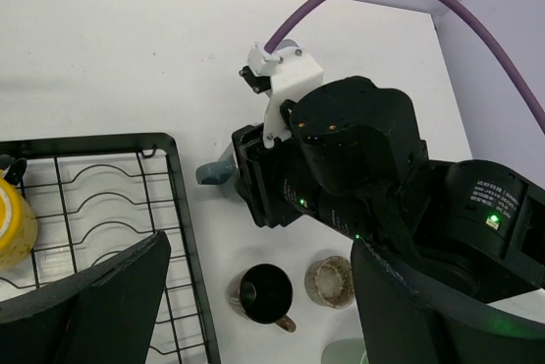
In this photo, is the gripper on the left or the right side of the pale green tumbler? left
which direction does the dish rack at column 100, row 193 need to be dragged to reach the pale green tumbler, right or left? right
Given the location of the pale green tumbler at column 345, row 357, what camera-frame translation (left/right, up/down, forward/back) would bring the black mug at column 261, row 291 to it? right: 10.5 centimeters, then down: 8.2 centimeters, then back: 0.8 centimeters
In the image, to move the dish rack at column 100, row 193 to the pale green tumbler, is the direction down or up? down
